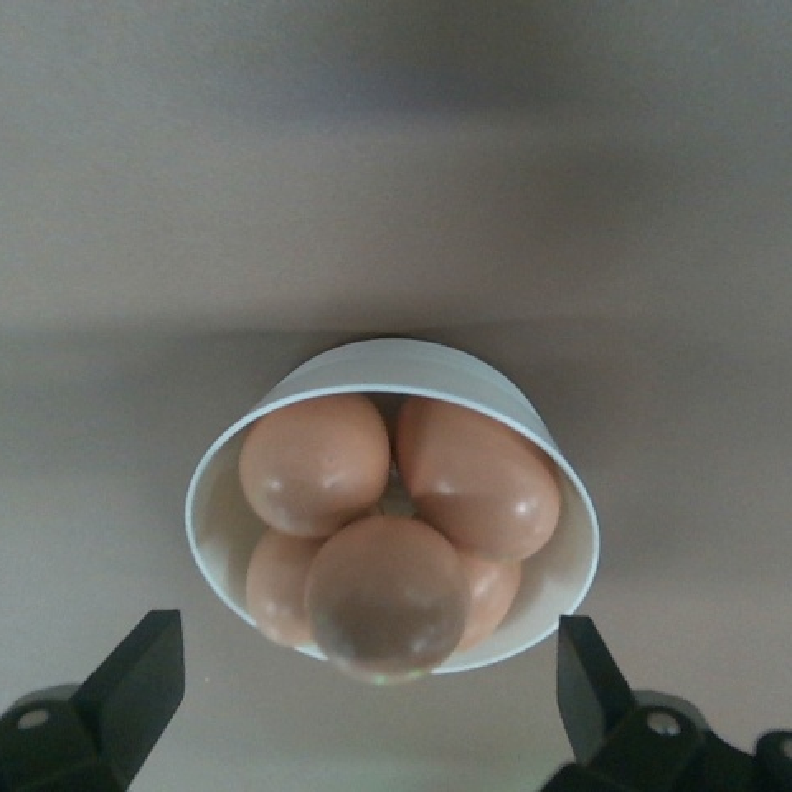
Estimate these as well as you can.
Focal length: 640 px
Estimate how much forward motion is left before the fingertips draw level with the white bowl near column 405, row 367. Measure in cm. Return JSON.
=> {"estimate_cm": 2.1}
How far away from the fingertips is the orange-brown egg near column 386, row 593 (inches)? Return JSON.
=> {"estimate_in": 0.4}
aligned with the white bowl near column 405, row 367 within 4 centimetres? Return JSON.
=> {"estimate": false}
